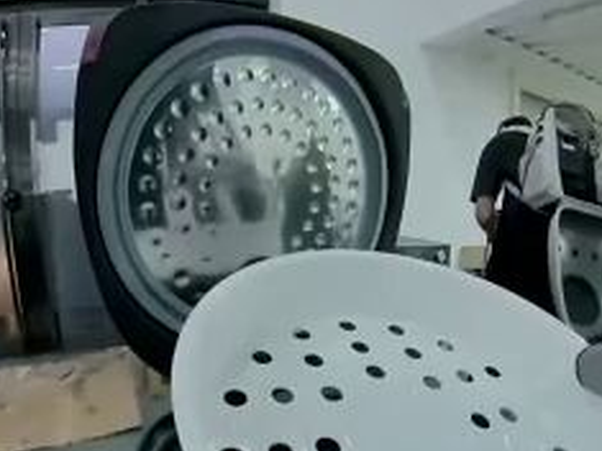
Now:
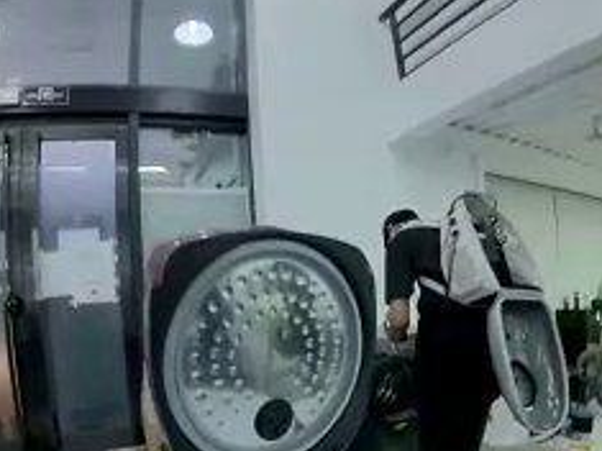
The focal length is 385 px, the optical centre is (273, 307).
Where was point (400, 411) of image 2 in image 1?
hidden
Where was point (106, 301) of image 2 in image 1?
hidden
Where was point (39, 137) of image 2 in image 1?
[38, 23]
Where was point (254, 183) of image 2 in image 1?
hidden
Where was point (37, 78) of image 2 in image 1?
out of view
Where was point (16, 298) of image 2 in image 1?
[14, 193]
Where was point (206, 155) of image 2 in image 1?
hidden
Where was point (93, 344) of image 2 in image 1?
hidden
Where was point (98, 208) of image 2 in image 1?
hidden
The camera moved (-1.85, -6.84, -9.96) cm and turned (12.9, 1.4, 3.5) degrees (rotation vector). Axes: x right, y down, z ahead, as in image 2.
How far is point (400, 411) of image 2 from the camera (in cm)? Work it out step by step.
In image 1: hidden, so can't triangulate
Depth by eye ~ 227.3 cm
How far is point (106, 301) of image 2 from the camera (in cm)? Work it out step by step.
In image 1: hidden, so can't triangulate
Depth by eye ~ 265.2 cm
